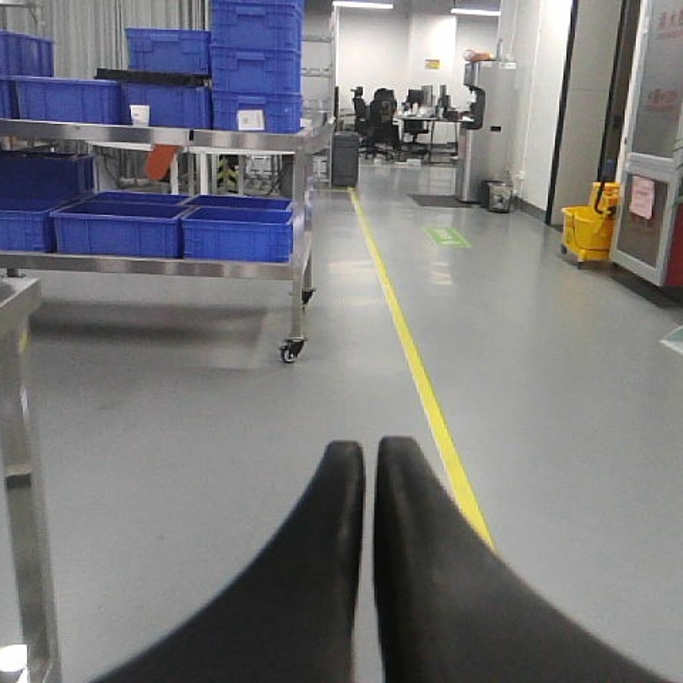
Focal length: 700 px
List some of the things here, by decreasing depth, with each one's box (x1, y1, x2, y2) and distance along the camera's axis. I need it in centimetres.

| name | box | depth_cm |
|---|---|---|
| blue plastic crate | [185, 195, 293, 213] | 314.7 |
| blue plastic crate | [182, 206, 293, 263] | 268.1 |
| blue plastic crate | [125, 28, 211, 74] | 265.7 |
| blue plastic crate | [51, 201, 191, 258] | 264.5 |
| blue plastic crate | [213, 91, 303, 134] | 264.2 |
| blue plastic crate | [121, 81, 212, 129] | 261.8 |
| blue plastic crate | [211, 46, 302, 94] | 261.5 |
| white cup | [129, 104, 149, 127] | 257.1 |
| blue plastic crate | [14, 77, 124, 125] | 256.0 |

